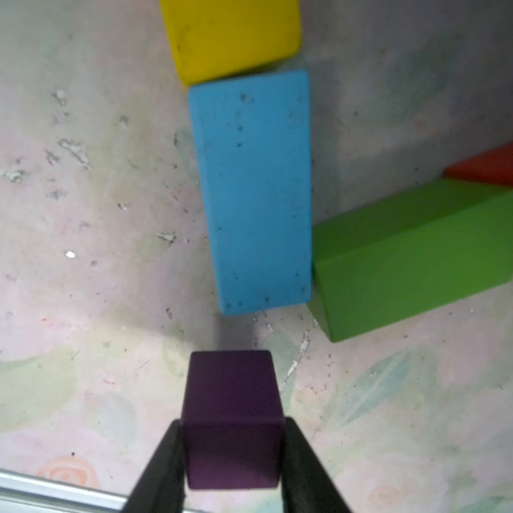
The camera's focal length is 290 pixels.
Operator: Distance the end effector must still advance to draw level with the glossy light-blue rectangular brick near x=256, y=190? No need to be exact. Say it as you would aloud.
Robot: one centimetre
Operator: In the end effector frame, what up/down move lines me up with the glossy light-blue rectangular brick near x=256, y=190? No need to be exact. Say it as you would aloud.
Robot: seven centimetres up
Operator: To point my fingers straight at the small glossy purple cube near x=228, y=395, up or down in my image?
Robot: up
